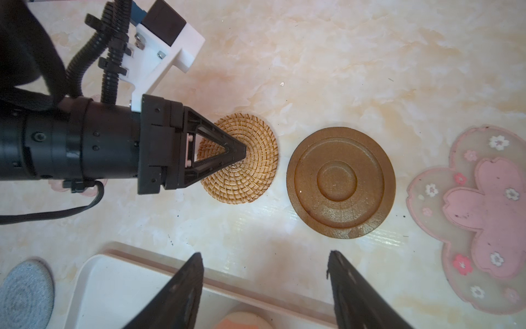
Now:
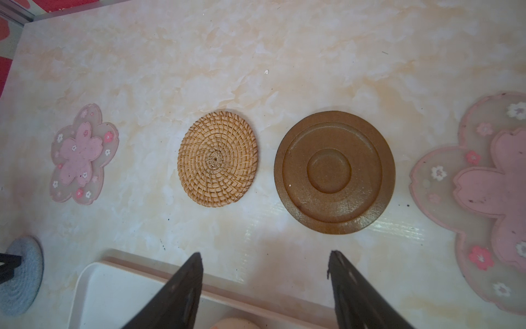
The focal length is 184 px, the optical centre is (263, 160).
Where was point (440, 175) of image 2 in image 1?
[432, 192]
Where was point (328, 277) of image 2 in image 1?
[327, 277]
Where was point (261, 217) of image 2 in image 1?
[271, 219]
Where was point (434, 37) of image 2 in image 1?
[433, 71]
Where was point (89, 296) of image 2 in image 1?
[89, 288]
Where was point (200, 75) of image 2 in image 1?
[216, 79]
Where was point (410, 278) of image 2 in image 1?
[403, 280]
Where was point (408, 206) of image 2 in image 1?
[404, 216]
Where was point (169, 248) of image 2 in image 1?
[177, 243]
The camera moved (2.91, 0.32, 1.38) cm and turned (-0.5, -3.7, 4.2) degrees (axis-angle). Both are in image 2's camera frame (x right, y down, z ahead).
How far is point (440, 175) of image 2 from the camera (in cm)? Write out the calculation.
In image 1: (432, 192)
Lens distortion: small
Without the rotation = (432, 192) rotated by (0.5, 3.7, -4.2) degrees = (457, 179)
Shift in x = 457 − 440 = 17 px
Pixels from centre = 457 − 263 = 194 px
Depth = (focal length × move right − pixels from centre × move ahead) ÷ shift = (184 × 2.91 − 194 × 1.38) ÷ 17 = (535.44 − 267.72) ÷ 17 = 267.72 ÷ 17 = 15.7 cm
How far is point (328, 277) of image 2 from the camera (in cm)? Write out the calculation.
In image 1: (327, 277)
Lens distortion: small, but non-square pixels can throw off triangulation
Depth by eye ≈ 17.0 cm
